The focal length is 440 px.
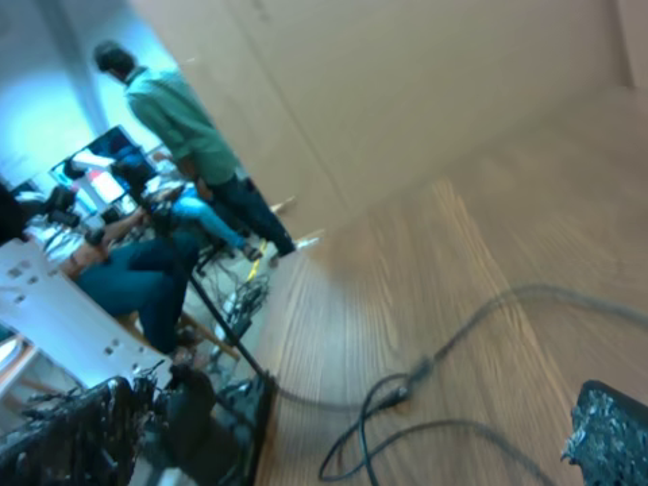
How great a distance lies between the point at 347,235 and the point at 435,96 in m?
0.336

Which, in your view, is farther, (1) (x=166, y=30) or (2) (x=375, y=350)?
(1) (x=166, y=30)

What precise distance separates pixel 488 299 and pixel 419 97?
0.482 meters

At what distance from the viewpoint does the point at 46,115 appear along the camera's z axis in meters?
3.441

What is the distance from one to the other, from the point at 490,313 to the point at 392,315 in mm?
149

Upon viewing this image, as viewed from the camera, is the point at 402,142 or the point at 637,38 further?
the point at 402,142

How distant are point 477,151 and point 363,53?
31.8 cm

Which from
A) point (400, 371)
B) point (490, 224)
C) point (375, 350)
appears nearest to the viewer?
point (400, 371)

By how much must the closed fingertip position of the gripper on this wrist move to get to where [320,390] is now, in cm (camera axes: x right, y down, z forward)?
(-1.2, 16.0, 48.5)

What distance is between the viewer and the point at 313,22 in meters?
0.795

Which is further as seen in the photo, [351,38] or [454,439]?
[351,38]

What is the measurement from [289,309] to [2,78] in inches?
142.67

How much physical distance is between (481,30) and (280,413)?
744mm

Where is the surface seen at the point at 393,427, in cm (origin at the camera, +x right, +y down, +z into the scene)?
(7.6, 20.0, 46.9)

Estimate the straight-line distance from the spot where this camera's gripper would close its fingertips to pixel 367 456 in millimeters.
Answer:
412

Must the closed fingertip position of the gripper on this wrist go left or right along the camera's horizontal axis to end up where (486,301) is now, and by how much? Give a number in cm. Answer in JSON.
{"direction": "right", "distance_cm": 20.1}

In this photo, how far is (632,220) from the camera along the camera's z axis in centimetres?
52.1

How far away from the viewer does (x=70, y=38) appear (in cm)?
322.0

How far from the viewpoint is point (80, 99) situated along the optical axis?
3.395 meters

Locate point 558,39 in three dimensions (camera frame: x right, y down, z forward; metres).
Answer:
(0.448, -0.389, 0.792)

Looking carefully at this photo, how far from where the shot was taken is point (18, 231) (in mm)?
403

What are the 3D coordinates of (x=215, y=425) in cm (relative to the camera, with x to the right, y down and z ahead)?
(-12.0, 20.5, 50.3)

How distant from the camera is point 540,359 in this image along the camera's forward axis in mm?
435

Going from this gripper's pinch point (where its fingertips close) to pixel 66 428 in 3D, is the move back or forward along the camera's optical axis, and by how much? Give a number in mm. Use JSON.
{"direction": "back", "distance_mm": 21}

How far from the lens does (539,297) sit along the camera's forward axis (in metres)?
0.504

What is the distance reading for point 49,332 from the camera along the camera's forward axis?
1.342 feet

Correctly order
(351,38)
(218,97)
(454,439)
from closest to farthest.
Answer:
(454,439), (351,38), (218,97)
